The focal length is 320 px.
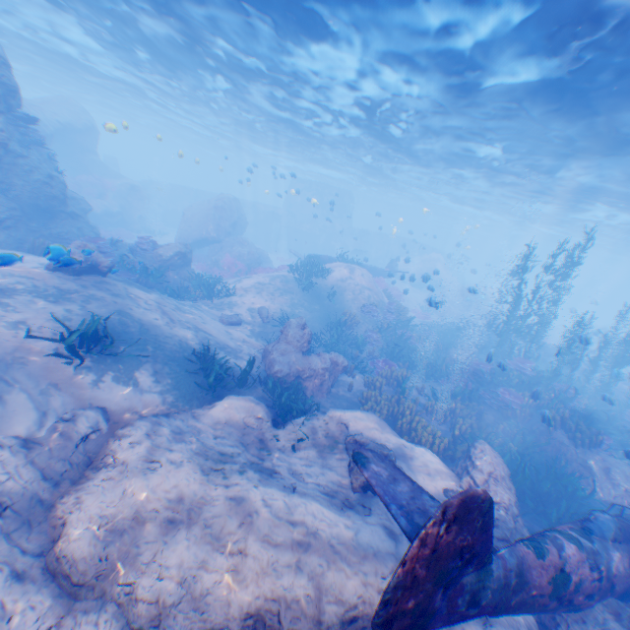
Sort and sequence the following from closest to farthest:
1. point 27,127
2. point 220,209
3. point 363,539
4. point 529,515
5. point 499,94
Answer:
1. point 363,539
2. point 529,515
3. point 499,94
4. point 27,127
5. point 220,209

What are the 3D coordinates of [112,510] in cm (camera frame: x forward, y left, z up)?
(533, 342, -331)

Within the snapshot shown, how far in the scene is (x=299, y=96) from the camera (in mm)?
19500

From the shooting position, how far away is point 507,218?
4244 centimetres

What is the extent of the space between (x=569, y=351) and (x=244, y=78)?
2316 cm

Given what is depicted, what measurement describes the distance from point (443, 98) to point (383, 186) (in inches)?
1232

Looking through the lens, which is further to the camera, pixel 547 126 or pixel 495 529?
pixel 547 126

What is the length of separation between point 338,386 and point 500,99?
14.0 m

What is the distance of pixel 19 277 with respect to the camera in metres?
9.31

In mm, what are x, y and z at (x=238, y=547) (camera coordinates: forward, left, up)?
(5191, 1257, -3837)

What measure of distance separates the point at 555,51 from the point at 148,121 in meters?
50.7

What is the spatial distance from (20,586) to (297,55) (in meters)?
19.0

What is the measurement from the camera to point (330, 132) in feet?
83.0

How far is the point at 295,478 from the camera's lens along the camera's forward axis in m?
7.09

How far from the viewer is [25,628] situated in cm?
437

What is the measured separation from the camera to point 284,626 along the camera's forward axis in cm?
471

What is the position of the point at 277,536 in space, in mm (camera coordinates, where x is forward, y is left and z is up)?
(5430, 653, -3826)

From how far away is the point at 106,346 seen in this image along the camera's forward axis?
7828 mm

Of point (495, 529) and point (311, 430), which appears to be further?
point (311, 430)

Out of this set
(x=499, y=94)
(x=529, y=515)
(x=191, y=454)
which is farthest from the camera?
(x=499, y=94)

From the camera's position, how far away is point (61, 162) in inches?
1192

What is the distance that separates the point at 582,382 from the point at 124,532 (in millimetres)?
24099

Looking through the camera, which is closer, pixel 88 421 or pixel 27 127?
pixel 88 421
